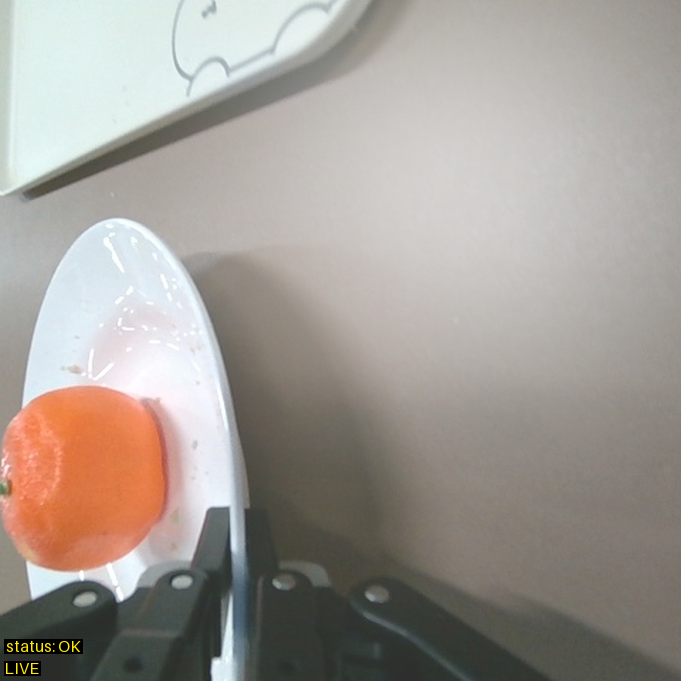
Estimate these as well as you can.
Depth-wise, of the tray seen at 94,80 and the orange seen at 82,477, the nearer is the orange.
